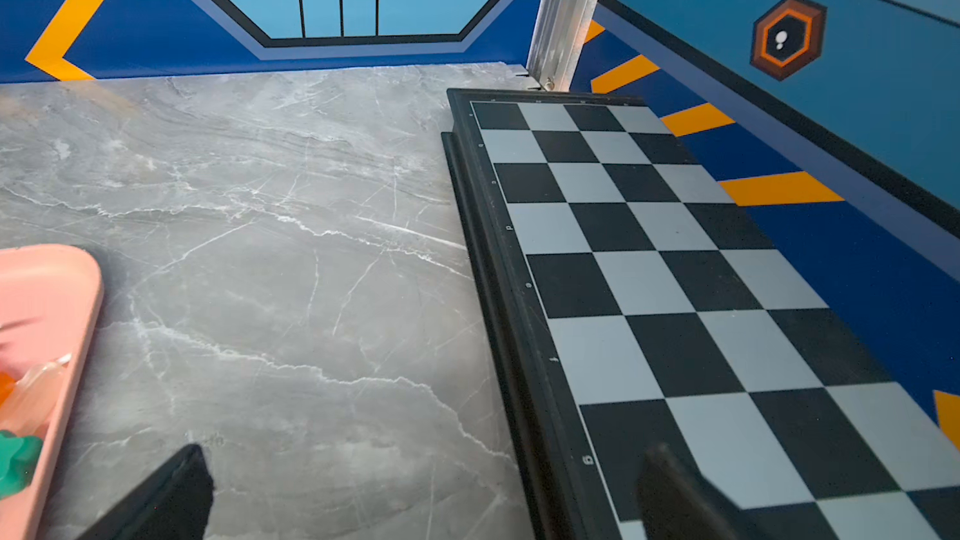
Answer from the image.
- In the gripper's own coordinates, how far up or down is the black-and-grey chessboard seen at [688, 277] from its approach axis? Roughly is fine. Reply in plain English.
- For the arm to point straight at the black-and-grey chessboard seen at [688, 277], its up/down shift in gripper coordinates is 3 cm down.
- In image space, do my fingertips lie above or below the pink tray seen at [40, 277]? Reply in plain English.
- The fingertips appear below the pink tray seen at [40, 277] in the picture.
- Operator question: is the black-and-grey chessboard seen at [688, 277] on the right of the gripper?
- yes
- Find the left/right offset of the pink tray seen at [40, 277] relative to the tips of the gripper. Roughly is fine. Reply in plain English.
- Taken left-right from the claw, the pink tray seen at [40, 277] is located 19 cm left.
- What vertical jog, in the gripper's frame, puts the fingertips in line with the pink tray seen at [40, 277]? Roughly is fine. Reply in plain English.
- The up/down move of the end effector in its own frame that lines it up with the pink tray seen at [40, 277] is 3 cm down.
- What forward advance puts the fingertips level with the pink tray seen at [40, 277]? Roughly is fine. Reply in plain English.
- The fingertips would come level with the pink tray seen at [40, 277] after a forward move of 12 cm.
